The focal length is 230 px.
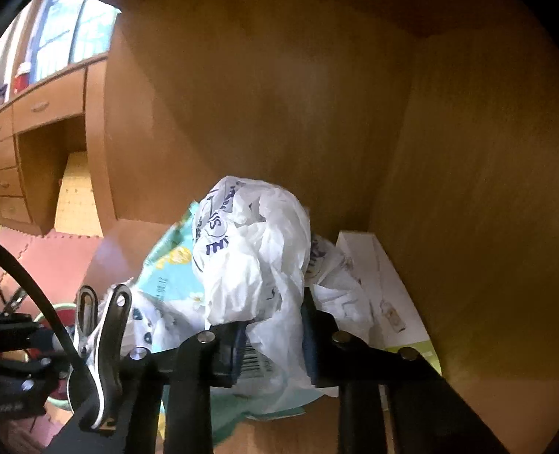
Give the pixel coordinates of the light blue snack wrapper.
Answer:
[168, 280]

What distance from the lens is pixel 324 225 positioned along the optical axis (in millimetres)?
322

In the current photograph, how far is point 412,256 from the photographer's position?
0.688 feet

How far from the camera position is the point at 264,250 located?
107 millimetres

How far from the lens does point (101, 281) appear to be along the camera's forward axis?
185mm

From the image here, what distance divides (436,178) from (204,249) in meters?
0.216

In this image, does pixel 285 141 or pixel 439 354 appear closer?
pixel 439 354

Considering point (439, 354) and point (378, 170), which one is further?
point (378, 170)

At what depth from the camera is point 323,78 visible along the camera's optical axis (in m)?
0.218

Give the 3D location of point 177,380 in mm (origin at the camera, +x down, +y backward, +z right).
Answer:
(47, -53, -32)

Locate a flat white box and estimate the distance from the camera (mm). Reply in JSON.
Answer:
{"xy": [378, 280], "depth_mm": 210}

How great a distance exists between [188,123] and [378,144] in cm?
23.9

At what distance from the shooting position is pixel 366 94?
0.228 metres

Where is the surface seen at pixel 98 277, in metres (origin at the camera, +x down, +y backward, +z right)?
(0.054, -0.187, -0.200)

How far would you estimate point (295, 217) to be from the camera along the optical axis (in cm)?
11.7

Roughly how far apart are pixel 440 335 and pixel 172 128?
360 millimetres

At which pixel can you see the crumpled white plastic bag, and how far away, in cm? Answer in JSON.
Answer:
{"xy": [253, 254], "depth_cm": 10.5}

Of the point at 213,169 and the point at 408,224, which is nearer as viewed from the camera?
the point at 408,224

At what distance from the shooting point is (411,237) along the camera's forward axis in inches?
8.57

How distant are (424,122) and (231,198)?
8.83 inches
